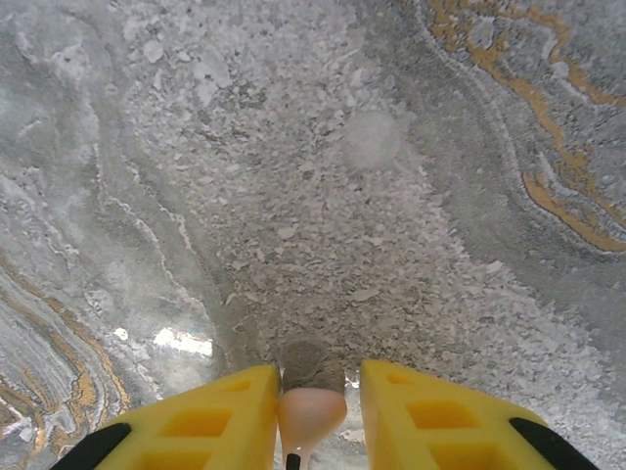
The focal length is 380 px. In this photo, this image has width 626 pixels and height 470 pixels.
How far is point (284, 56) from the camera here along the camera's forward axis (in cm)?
7.6

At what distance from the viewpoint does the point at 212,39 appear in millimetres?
75

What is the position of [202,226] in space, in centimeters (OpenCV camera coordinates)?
(-2.5, -0.2, 8.6)

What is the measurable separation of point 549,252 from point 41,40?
116 mm

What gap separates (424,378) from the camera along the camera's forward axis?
79 mm

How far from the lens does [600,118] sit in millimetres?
76

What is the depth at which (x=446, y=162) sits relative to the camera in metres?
0.08

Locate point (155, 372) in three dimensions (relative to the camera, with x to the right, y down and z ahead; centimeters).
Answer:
(-4.0, 3.5, 9.6)

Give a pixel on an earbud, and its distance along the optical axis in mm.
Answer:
(311, 412), 88 mm

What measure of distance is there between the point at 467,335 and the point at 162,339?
73 millimetres

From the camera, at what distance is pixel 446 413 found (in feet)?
0.23

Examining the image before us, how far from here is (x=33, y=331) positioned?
9.4cm

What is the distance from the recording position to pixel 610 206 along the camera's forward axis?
0.08 metres

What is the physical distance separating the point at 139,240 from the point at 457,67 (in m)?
0.08

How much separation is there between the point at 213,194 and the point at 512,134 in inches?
2.52
